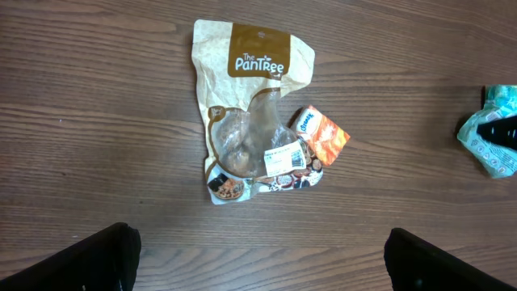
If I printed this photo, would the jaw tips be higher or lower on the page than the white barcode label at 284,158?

lower

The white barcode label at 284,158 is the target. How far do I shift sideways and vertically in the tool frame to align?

right 1.2 inches, down 3.0 inches

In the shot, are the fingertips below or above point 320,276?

above

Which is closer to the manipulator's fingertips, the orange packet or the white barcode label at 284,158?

the white barcode label

